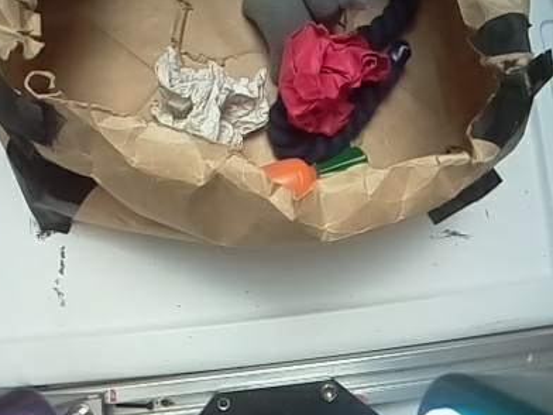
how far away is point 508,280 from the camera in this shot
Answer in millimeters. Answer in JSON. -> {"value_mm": 294}
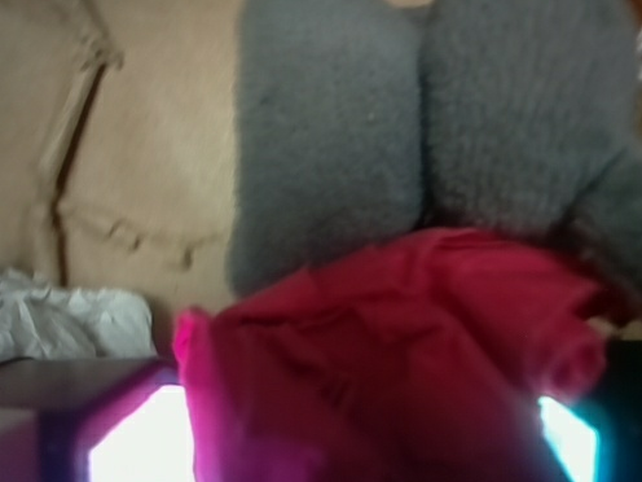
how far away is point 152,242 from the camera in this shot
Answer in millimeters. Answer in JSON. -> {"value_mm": 87}
